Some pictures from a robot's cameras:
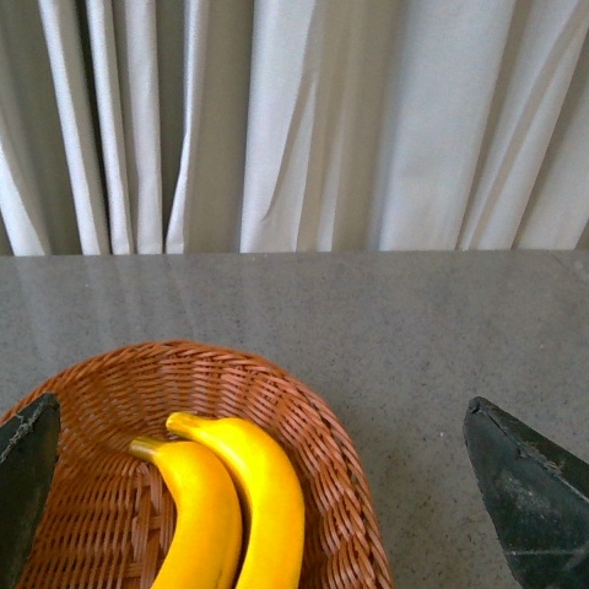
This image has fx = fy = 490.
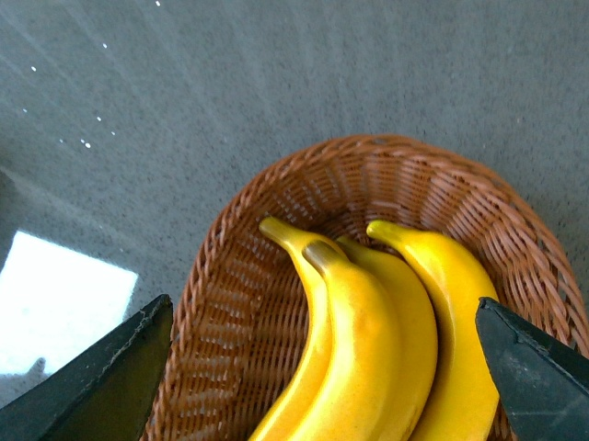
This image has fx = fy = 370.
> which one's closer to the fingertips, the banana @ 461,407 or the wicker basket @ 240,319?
The banana.
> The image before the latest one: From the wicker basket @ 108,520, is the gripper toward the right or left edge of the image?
Right.
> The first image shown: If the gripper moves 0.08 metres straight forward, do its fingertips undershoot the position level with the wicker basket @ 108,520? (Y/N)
Y.
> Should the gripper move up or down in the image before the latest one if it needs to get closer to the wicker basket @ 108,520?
Down.
